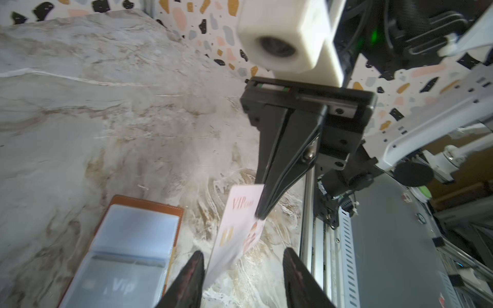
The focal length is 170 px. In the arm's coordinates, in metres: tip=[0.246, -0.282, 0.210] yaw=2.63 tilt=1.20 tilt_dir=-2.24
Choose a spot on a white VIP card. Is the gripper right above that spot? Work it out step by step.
White VIP card: pixel (237, 226)
Spot straight below the gripper: (229, 270)
Error right in the picture ≈ -0.002 m
Error up in the picture ≈ 0.020 m
Picture right, in the arm's axes = (cos(yaw), sin(yaw)) = (cos(2.63), sin(2.63)) = (-0.872, 0.490)
Picture up, in the arm's axes = (-sin(yaw), cos(yaw)) = (-0.490, -0.872)
Move = error right · picture right + error up · picture up = -0.002 · (-0.872, 0.490) + 0.020 · (-0.490, -0.872) = (-0.008, -0.018) m
Goal = tip + move = (0.246, -0.282) + (-0.008, -0.018) = (0.238, -0.300) m
Distance to move = √((-0.008)² + (-0.018)²) = 0.01970 m
Lined up (within 0.02 m)? 0.01970 < 0.02, so yes
